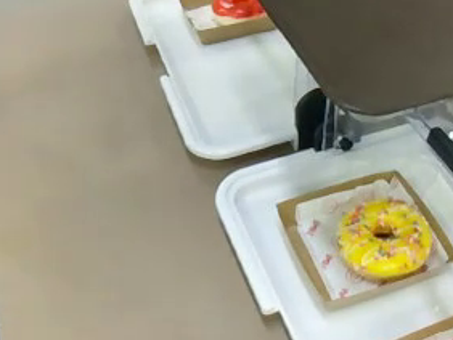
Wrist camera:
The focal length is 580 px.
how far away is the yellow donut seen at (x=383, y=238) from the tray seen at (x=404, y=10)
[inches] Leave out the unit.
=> 9
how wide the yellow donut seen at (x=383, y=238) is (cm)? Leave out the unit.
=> 9
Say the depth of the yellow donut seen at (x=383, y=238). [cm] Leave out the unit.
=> 56
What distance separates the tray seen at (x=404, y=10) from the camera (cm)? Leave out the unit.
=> 51
